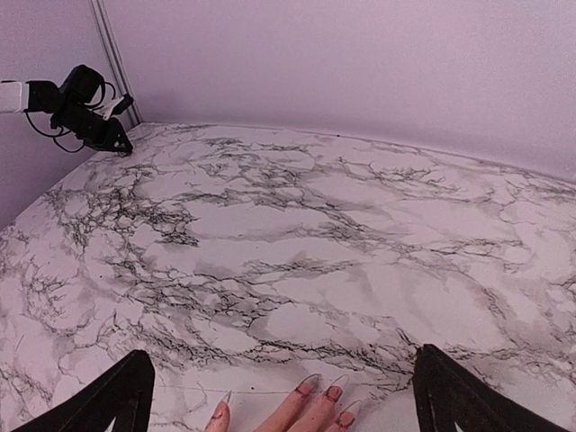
> camera distance: pixel (148, 149) less than pixel (440, 361)?
nope
> Find the distance between pixel (199, 396) and pixel (440, 361). (Unit: m) Leave out the unit.
0.225
> Looking at this photo, what's the depth of pixel (199, 396), in m? Leave out the unit.
0.233
> Can you estimate how far pixel (508, 280) is from pixel (159, 141), in m? Leave out the unit.
0.720
> In terms of depth, which comes first from the camera: pixel (508, 280) or pixel (153, 79)?
pixel (508, 280)
> Is pixel (219, 290) further away from the camera than pixel (159, 141)?
nope
> How far is pixel (153, 79) located from pixel (148, 149), in m? Leave out the unit.
0.234
